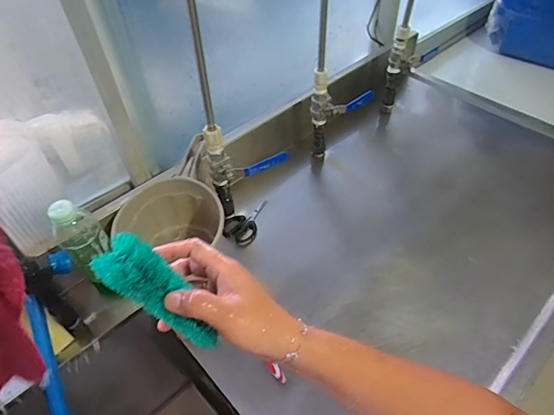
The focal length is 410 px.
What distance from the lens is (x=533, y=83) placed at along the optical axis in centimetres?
120.0

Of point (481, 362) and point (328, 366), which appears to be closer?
point (328, 366)

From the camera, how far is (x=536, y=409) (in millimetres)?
1733

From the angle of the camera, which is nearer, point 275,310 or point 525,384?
point 275,310

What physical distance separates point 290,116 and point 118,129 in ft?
1.14

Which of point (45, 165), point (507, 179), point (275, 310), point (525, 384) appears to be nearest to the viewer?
point (275, 310)

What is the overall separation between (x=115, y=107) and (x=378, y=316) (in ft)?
1.79

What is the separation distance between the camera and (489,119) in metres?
0.98

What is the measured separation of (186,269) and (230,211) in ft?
1.24

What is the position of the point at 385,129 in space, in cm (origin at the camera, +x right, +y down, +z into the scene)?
(27.1, -19.5, 100.6)

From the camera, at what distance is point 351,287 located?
67.6cm

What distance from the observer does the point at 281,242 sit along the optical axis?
97.1 cm

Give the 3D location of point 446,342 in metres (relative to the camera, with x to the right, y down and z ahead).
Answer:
(0.259, 0.207, 0.623)

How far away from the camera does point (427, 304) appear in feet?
2.18

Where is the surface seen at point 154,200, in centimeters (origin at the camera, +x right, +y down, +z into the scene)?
(-21.3, -1.2, 71.4)

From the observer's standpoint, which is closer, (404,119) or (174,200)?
(174,200)

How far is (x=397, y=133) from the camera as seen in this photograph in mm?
998

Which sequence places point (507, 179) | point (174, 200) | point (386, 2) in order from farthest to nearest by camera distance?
point (386, 2), point (507, 179), point (174, 200)

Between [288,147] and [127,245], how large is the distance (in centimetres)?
62.1

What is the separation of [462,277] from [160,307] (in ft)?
1.80

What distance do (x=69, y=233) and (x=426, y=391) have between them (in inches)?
19.63

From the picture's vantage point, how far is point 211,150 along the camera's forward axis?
65.0 cm

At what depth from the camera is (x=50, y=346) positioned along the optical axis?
0.59 meters
